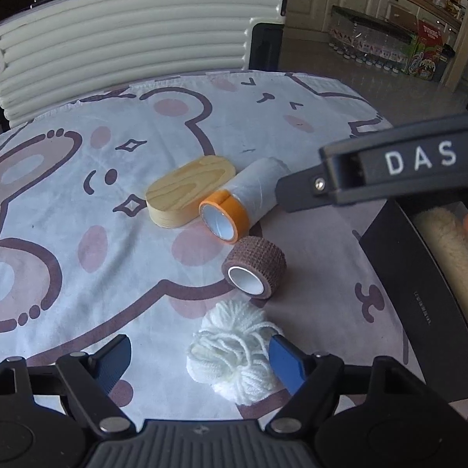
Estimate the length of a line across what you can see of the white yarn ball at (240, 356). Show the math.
Actual size ≈ 5.9 cm
Edge pixels: (216, 393), (266, 317)
Apparent size = √((266 - 216)² + (393 - 317)²) = 91 px
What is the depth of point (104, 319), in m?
0.220
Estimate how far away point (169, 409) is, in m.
0.188
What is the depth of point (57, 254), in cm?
24.8
